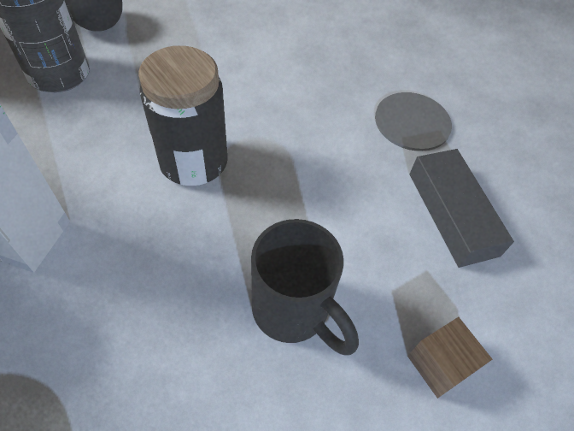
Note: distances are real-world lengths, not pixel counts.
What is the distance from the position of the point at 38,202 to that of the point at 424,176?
1.123 feet

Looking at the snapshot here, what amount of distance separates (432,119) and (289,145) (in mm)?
167

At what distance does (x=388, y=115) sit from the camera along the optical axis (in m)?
0.54

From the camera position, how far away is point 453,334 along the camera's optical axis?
0.36 meters

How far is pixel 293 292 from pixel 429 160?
0.618ft

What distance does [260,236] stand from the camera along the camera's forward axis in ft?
1.14

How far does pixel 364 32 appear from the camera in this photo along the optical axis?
624 millimetres

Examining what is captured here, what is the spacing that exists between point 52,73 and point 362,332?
1.328ft

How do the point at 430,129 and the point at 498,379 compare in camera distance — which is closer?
the point at 498,379

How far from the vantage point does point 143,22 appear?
60.6cm

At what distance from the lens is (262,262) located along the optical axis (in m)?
0.38

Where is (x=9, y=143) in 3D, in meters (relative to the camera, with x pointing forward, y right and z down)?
(0.343, -0.193, -0.050)

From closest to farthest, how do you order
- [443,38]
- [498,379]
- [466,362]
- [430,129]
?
[466,362] → [498,379] → [430,129] → [443,38]

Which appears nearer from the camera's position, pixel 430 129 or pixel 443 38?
pixel 430 129

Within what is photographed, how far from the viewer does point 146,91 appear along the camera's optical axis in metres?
0.38

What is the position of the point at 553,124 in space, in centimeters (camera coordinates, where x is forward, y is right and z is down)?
(55.2, 31.1, -10.6)

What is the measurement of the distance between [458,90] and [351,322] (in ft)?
1.21

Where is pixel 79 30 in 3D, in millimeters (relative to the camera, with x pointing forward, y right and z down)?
(590, -250, -223)

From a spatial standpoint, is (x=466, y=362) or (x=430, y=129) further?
(x=430, y=129)

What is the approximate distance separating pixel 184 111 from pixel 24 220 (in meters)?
0.15

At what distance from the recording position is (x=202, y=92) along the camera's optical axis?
0.38 meters

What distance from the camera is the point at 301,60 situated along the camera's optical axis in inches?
23.06

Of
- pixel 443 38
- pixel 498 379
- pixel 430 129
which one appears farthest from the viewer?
pixel 443 38
